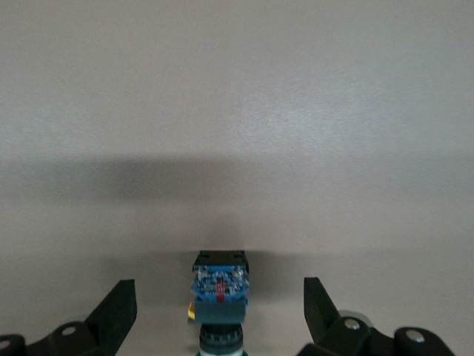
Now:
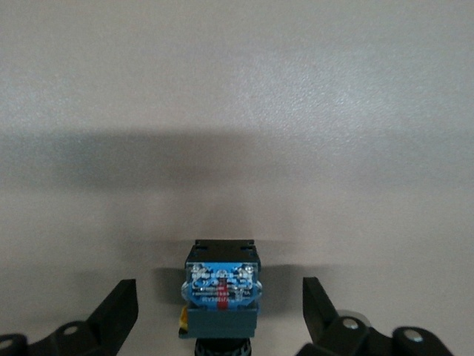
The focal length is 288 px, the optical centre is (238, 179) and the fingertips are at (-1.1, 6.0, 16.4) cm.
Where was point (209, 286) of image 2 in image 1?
[210, 283]
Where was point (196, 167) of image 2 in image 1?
[199, 190]
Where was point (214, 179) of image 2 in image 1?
[214, 200]
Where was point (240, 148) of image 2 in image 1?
[237, 174]
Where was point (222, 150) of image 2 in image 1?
[222, 176]
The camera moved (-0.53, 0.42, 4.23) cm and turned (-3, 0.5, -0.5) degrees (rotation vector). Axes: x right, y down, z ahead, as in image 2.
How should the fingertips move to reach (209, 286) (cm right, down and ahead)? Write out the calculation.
In image 1: (210, 283)
Lens distortion: small
Without the rotation = (210, 283) rotated by (3, -0.5, 0.5) degrees = (207, 266)
Shift in y = 266 - 286 = -20 px
Pixels from centre = 266 - 179 = 87 px
Depth = (focal length * move down - pixels from centre * move ahead) / shift = (288 * 0.42 - 87 * 4.23) / (-20) = (120.96 - 368.01) / (-20) = -247.05 / (-20) = 12.4 cm
Right of the camera = (x - centre x) * depth / focal length = (209 - 238) * 12.4 / 288 = -1.2 cm
Down from the camera = (y - centre y) * depth / focal length = (286 - 179) * 12.4 / 288 = 4.6 cm
Offset = (right, down, depth) - fingertips = (-1.2, 4.6, 12.4) - (-1.1, 6.0, 16.4) = (-0.1, -1.4, -4.0) cm
Would the fingertips close on that exact spot? no
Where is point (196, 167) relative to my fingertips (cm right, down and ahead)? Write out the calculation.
In image 1: (199, 190)
Lens distortion: small
Without the rotation = (199, 190) rotated by (3, -0.5, 0.5) degrees = (196, 175)
Shift in y = 175 - 167 = 8 px, too small to triangulate
Depth: about 14.7 cm
Right of the camera = (x - centre x) * depth / focal length = (196 - 238) * 14.7 / 288 = -2.1 cm
Down from the camera = (y - centre y) * depth / focal length = (167 - 179) * 14.7 / 288 = -0.6 cm
Offset = (right, down, depth) - fingertips = (-2.1, -0.6, 14.7) - (-1.1, 6.0, 16.4) = (-1.0, -6.6, -1.7) cm
Would the fingertips close on that exact spot? no
